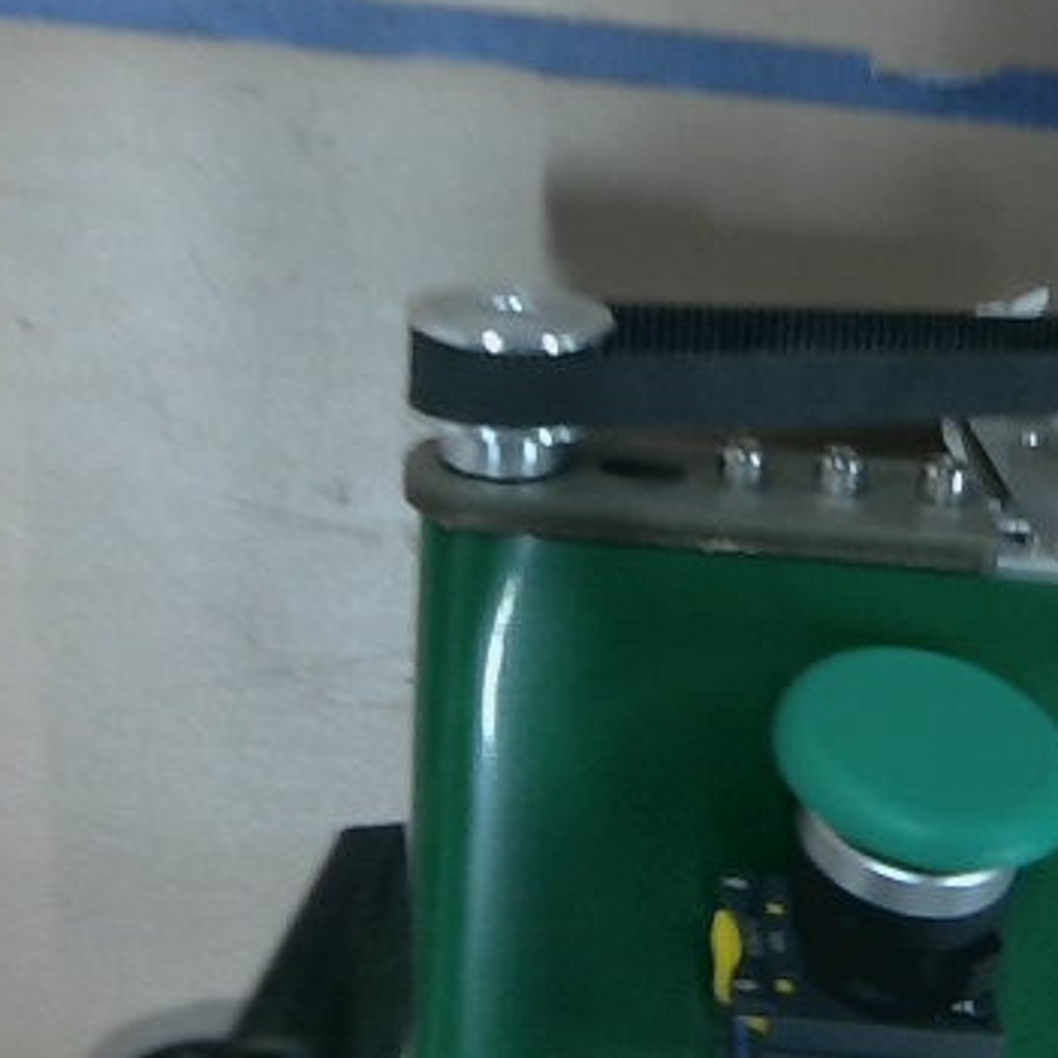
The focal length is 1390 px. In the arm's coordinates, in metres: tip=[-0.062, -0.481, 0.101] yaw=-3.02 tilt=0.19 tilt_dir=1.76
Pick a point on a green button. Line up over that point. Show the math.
Green button: at (923, 767)
Spot straight below the gripper: (790, 741)
Gap right in the picture ≈ 0.017 m
Gap up in the picture ≈ -0.001 m
Picture right, in the arm's axes = (cos(yaw), sin(yaw)) = (cos(-3.02), sin(-3.02)) = (-0.993, -0.121)
Picture up, in the arm's axes = (-sin(yaw), cos(yaw)) = (0.121, -0.993)
Move = gap right · picture right + gap up · picture up = 0.017 · (-0.993, -0.121) + (-0.001) · (0.121, -0.993) = (-0.017, -0.001) m
Goal = tip + move = (-0.062, -0.481) + (-0.017, -0.001) = (-0.079, -0.482) m
Distance to move = √((-0.017)² + (-0.001)²) = 0.017 m
Lined up to begin with (within 0.02 m)? 0.017 < 0.02, so yes
